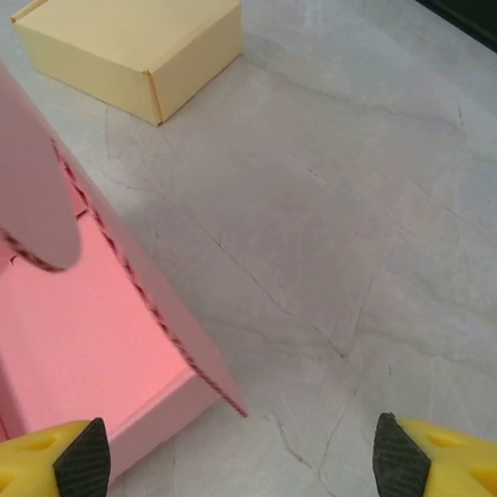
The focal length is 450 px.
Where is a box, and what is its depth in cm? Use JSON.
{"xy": [142, 56], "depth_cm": 30.7}
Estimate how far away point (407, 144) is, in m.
0.296
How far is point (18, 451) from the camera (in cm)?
7.5
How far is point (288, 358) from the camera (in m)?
0.226
